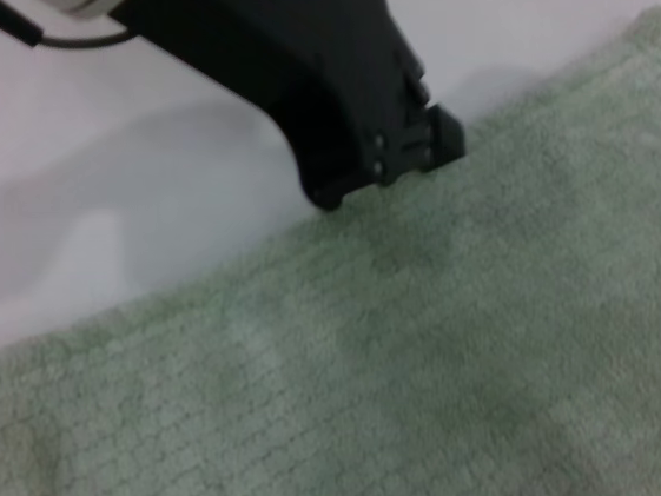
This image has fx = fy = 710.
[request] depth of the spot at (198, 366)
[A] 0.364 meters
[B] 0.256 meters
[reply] B
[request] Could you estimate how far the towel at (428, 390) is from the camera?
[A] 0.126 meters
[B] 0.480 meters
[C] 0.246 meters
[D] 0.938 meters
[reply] C
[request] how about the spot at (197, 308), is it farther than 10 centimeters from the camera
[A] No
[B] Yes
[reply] B
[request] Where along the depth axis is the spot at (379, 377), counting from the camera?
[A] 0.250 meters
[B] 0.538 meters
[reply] A
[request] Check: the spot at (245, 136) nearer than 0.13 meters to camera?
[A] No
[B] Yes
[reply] A
